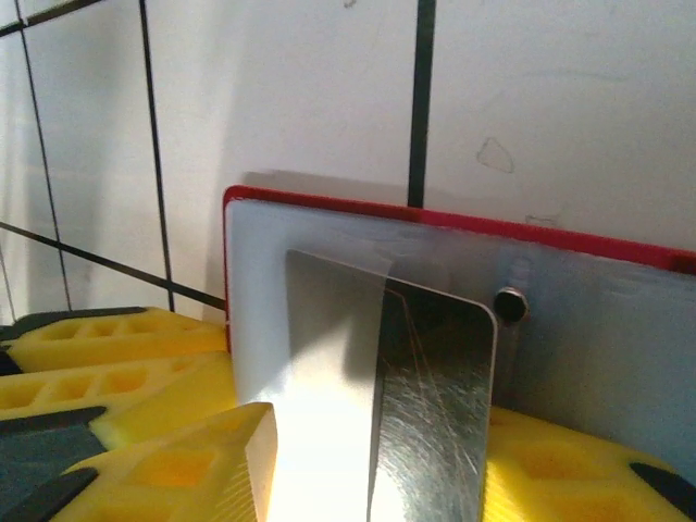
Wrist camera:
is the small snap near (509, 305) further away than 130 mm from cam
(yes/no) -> No.
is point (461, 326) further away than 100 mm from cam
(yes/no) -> No.
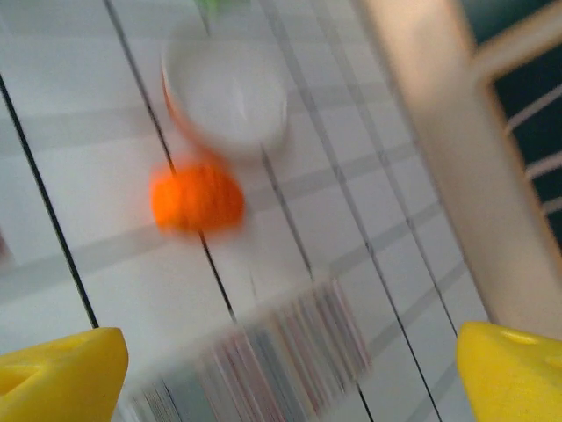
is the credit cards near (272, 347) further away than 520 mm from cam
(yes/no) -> No.
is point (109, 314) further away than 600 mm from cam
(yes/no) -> No.
